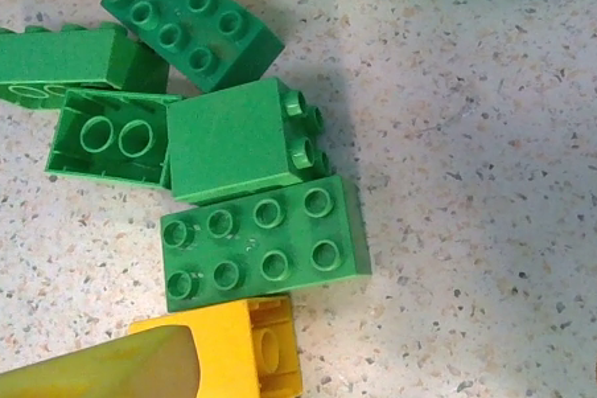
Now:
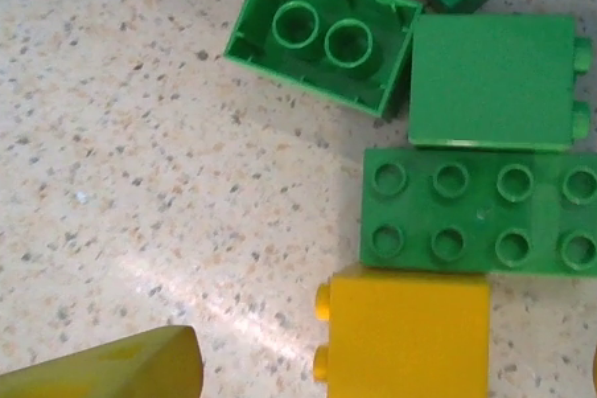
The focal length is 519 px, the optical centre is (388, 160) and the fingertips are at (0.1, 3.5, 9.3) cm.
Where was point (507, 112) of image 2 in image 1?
[240, 159]
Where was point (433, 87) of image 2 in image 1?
[185, 154]
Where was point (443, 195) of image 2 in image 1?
[215, 237]
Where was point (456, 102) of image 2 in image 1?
[202, 161]
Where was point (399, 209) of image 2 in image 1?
[188, 257]
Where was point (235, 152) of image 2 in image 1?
[84, 249]
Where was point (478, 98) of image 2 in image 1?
[218, 154]
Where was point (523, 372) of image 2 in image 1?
[337, 381]
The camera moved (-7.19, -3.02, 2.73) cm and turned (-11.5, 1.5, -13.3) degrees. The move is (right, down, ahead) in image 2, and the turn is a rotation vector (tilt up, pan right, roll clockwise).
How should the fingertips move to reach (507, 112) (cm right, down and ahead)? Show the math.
Same point in image 1: (240, 159)
Lens distortion: small
Corrected for the turn = (240, 159) rotated by (11.5, -1.5, 13.3) degrees = (238, 17)
Disparity in x = 238 - 507 = -269 px
Pixels from centre = 238 - 388 = -150 px
Depth = (focal length * move right - pixels from centre * move ahead) / disparity = (519 * (-7.19) - (-150) * 2.73) / (-269) = (-3731.61 - (-409.5)) / (-269) = -3322.11 / (-269) = 12.3 cm
Right of the camera = (x - centre x) * depth / focal length = (507 - 388) * 12.3 / 519 = 2.8 cm
Down from the camera = (y - centre y) * depth / focal length = (112 - 160) * 12.3 / 519 = -1.1 cm
Offset = (right, down, depth) - fingertips = (2.8, -1.1, 12.3) - (0.1, 3.5, 9.3) = (2.7, -4.6, 3.0) cm
Would the fingertips close on that exact spot? no
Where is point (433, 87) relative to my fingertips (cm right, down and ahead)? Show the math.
Same point in image 1: (185, 154)
Lens distortion: small
Corrected for the turn = (185, 154) rotated by (11.5, -1.5, 13.3) degrees = (182, -2)
Disparity in x = 182 - 433 = -251 px
Pixels from centre = 182 - 388 = -206 px
Depth = (focal length * move right - pixels from centre * move ahead) / disparity = (519 * (-7.19) - (-206) * 2.73) / (-251) = (-3731.61 - (-562.38)) / (-251) = -3169.23 / (-251) = 12.6 cm
Right of the camera = (x - centre x) * depth / focal length = (433 - 388) * 12.6 / 519 = 1.1 cm
Down from the camera = (y - centre y) * depth / focal length = (87 - 160) * 12.6 / 519 = -1.8 cm
Offset = (right, down, depth) - fingertips = (1.1, -1.8, 12.6) - (0.1, 3.5, 9.3) = (1.0, -5.3, 3.3) cm
Would the fingertips close on that exact spot? no
